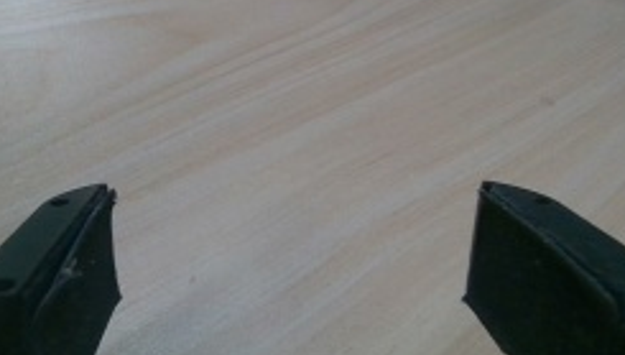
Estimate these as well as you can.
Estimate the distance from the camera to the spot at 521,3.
The camera is 311 millimetres from the spot at 521,3.

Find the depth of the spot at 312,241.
Estimated at 176 millimetres.

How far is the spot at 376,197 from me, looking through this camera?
Maybe 196 millimetres.

